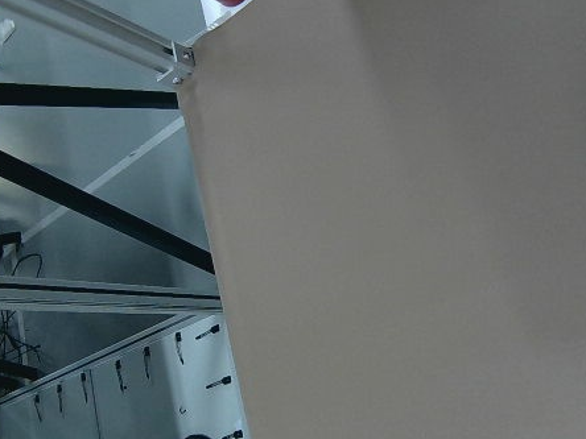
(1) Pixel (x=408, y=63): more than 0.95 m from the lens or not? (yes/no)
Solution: no
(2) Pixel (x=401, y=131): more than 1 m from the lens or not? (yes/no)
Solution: no
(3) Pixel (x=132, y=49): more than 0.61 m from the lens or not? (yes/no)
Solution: no
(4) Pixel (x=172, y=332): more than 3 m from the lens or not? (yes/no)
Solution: no
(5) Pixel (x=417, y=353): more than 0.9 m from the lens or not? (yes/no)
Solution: no
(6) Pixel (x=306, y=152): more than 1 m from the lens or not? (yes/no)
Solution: no
